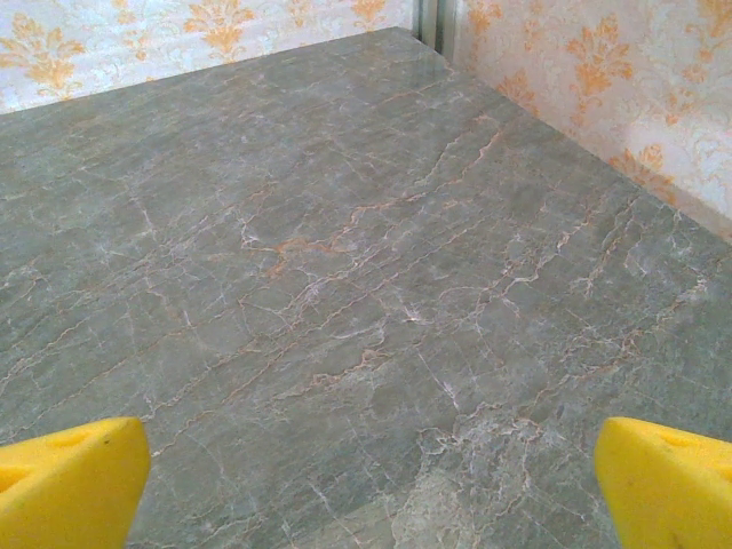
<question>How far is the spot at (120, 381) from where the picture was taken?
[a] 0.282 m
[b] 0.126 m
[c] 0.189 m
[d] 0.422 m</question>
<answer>c</answer>
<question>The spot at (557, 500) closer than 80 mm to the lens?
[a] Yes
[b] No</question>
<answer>b</answer>
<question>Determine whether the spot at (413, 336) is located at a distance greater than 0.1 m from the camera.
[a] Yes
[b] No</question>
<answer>a</answer>
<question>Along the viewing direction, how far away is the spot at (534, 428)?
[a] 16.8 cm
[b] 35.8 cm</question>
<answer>a</answer>
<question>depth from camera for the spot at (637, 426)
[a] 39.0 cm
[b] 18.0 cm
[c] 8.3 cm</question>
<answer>c</answer>
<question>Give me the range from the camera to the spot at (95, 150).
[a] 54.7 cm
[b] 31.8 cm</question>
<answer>b</answer>
